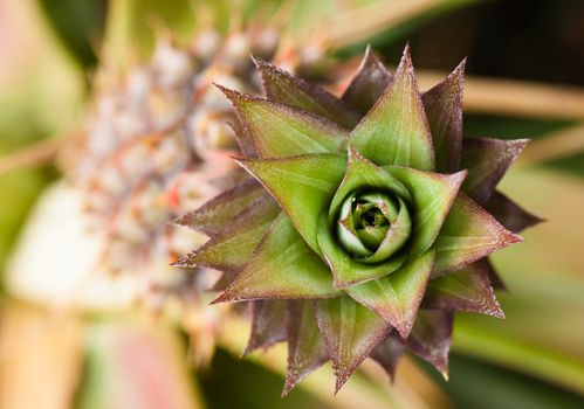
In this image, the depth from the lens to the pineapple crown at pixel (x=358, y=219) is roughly 281mm.
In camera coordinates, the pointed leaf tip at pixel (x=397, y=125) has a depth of 274mm.
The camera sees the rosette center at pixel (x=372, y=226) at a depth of 281mm.
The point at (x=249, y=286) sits 265mm from the camera.
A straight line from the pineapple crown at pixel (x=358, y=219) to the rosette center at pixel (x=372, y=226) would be 4mm long.
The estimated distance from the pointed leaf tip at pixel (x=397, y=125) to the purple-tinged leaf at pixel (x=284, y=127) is 25mm.
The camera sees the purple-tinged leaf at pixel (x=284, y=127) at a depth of 279mm.
